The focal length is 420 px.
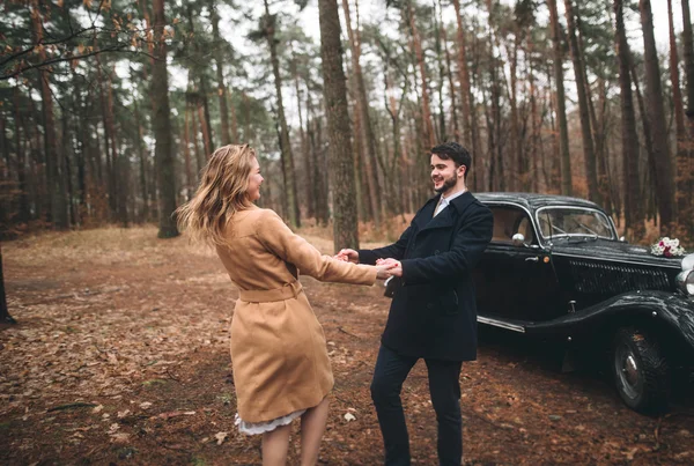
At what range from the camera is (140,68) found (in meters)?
22.5

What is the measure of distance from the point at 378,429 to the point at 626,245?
3.80 meters

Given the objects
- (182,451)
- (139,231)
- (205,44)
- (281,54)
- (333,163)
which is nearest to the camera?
(182,451)

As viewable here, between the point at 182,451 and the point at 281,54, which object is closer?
the point at 182,451

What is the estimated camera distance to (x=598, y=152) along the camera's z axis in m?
21.1

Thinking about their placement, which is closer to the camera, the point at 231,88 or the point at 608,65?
the point at 608,65

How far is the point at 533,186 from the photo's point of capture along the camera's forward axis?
1065 inches

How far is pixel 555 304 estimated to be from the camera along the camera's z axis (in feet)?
16.4

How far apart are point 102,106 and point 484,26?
2111 cm

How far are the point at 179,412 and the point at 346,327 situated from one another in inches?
128

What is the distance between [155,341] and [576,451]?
503 centimetres

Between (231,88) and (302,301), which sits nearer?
(302,301)

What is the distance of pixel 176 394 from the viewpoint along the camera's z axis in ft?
13.6

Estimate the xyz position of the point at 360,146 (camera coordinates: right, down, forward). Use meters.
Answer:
(0.67, -4.36, 21.02)

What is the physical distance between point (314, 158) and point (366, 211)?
1134 cm

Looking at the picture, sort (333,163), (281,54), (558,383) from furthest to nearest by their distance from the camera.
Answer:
1. (281,54)
2. (333,163)
3. (558,383)

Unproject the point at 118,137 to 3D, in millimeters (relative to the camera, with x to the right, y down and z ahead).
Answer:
(-16621, -6985, 30406)

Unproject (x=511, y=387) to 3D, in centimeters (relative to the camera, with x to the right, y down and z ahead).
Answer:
(182, 171, 461)

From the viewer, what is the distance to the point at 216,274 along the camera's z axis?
11.4 meters

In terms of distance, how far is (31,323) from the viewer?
19.8ft

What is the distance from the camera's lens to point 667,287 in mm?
4027

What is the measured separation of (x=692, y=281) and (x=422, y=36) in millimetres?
22367

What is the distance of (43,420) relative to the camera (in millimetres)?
3502
